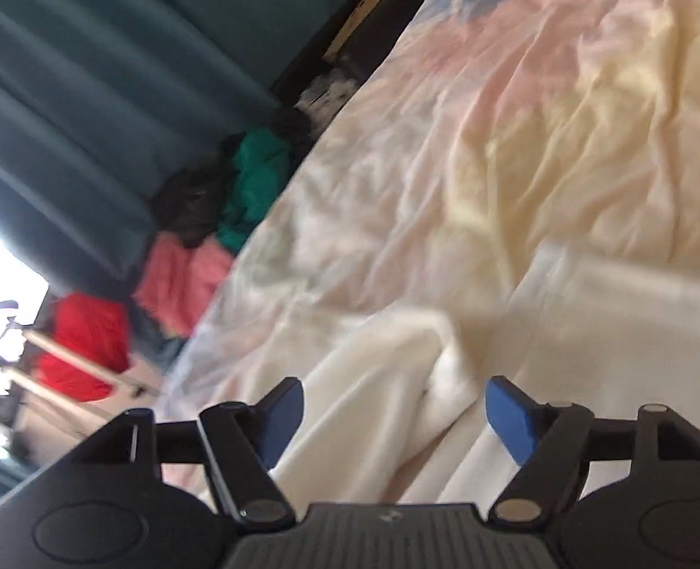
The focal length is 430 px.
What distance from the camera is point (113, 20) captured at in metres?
1.116

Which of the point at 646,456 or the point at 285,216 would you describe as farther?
the point at 285,216

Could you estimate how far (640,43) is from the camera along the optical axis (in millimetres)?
247

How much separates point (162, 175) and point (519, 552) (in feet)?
4.998

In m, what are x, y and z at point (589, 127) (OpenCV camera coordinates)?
(0.168, -0.113, 0.262)

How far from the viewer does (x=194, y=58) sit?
4.183 ft

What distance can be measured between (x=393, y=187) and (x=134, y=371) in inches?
44.78

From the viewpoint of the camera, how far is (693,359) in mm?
141

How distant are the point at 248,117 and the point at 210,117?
0.136 m

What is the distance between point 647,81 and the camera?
0.753 feet

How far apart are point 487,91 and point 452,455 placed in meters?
0.306

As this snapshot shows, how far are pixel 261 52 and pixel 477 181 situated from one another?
4.520 feet

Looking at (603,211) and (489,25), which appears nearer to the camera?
(603,211)

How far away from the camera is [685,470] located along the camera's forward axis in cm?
5.2

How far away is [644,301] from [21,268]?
171.0 centimetres

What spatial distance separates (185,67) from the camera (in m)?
1.275

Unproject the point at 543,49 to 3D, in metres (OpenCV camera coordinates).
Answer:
(0.175, -0.220, 0.333)

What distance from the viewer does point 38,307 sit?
1.205 meters

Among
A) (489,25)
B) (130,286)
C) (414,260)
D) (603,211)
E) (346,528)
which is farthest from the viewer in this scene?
(130,286)

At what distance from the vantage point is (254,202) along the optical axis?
3.390 feet

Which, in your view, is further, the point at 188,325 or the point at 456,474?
the point at 188,325

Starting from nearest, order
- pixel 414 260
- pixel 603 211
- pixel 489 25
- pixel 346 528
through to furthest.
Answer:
pixel 346 528 → pixel 603 211 → pixel 414 260 → pixel 489 25

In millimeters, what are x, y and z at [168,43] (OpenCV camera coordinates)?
(-637, -810, 1222)
